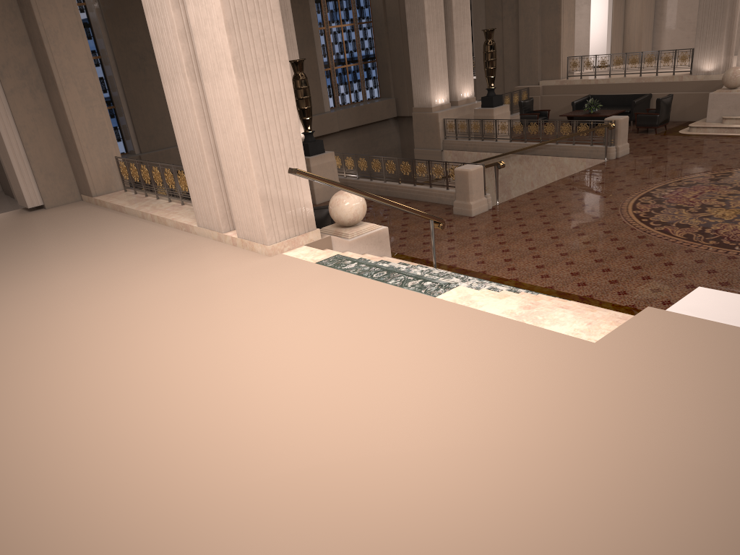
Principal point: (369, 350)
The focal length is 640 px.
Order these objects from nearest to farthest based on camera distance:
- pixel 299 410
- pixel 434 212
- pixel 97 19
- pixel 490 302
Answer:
pixel 299 410
pixel 490 302
pixel 434 212
pixel 97 19

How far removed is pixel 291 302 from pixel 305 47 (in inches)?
727

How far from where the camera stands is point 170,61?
7375mm

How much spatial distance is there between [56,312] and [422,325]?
3.90 m

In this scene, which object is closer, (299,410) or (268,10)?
(299,410)

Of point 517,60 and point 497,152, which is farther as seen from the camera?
point 517,60

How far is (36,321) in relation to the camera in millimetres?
6362

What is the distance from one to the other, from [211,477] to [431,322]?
2.29m

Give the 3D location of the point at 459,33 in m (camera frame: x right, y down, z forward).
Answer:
(2.38, -8.46, 16.99)

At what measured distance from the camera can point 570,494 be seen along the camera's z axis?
3.19m

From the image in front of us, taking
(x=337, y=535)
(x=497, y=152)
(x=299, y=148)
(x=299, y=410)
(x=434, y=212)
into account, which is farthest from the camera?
(x=497, y=152)

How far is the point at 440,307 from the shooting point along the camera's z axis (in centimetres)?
545

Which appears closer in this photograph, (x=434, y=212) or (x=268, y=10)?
(x=268, y=10)

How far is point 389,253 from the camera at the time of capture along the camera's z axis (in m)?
8.54

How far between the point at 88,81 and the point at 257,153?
5815 mm

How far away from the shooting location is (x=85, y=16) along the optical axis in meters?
17.6

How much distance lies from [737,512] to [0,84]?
39.9 feet

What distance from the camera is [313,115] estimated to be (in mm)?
22448

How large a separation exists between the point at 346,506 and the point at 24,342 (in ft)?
13.5

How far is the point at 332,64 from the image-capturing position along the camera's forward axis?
912 inches

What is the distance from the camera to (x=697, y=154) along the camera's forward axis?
1330cm

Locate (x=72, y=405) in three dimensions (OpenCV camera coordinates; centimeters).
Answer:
(-219, 40, 469)

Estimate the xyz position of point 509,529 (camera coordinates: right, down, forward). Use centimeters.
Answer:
(66, 85, 303)
